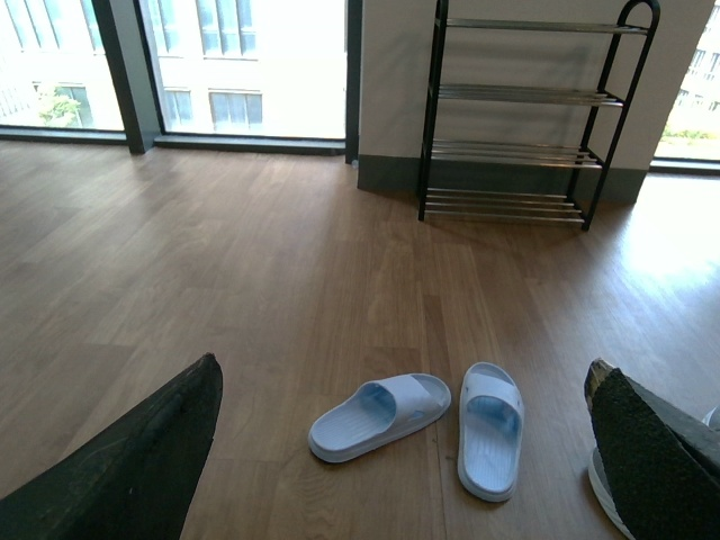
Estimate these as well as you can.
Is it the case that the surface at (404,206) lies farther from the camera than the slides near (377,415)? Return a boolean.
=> true
